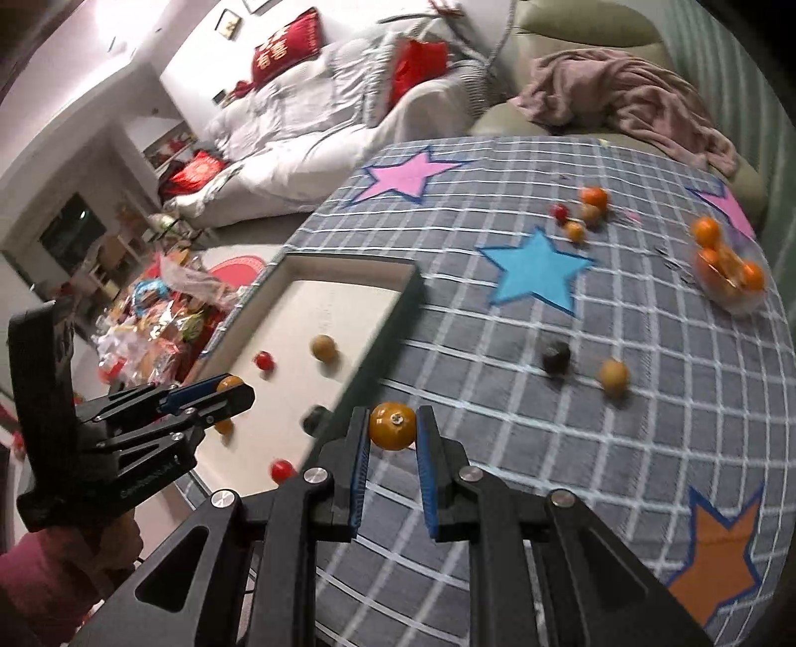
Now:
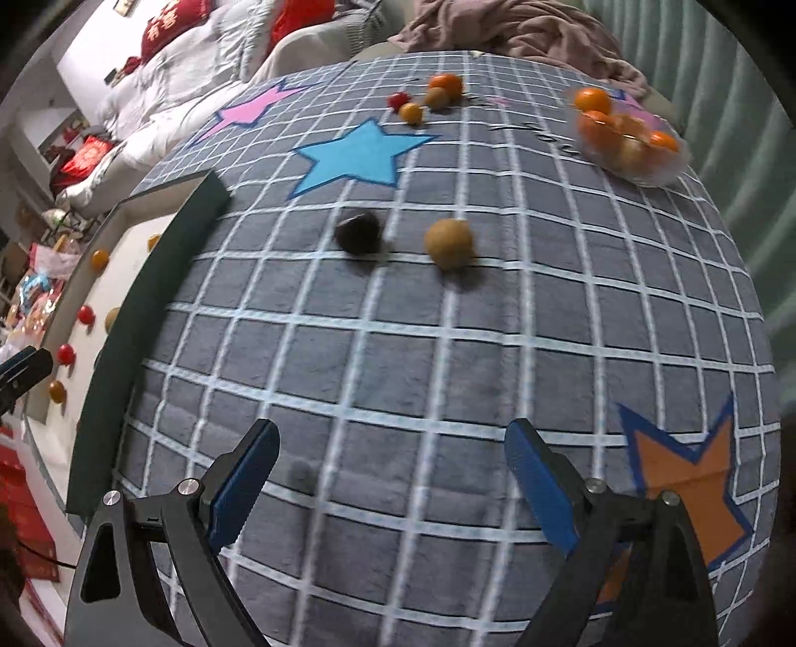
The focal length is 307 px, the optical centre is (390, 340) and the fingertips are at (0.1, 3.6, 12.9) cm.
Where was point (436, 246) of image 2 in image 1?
[609, 381]
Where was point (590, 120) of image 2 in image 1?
[705, 262]
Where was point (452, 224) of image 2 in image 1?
[618, 365]
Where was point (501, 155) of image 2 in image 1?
[641, 287]
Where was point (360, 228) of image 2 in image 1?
[561, 358]
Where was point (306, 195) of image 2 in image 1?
[504, 307]
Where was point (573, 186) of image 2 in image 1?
[688, 319]
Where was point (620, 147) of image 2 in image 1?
[723, 286]
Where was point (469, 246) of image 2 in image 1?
[625, 379]
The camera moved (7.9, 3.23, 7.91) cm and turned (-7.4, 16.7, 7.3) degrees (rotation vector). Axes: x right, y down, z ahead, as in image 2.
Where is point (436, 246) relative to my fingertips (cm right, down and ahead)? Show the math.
In image 1: (609, 381)
Lens distortion: too large to triangulate
Depth ≈ 14.0 cm
Right of the camera ≈ 2.2 cm
Down from the camera ≈ -4.5 cm
From the fingertips = (right, down, depth) − fingertips = (2.2, -4.5, 14.0) − (0.1, 3.6, 12.9) = (2.1, -8.1, 1.1) cm
Between the fingers? no
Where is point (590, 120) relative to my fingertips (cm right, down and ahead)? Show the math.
In image 1: (705, 262)
Lens distortion: too large to triangulate
Depth ≈ 14.9 cm
Right of the camera ≈ 15.2 cm
Down from the camera ≈ -16.7 cm
From the fingertips = (right, down, depth) − fingertips = (15.2, -16.7, 14.9) − (0.1, 3.6, 12.9) = (15.1, -20.3, 2.0) cm
Between the fingers? no
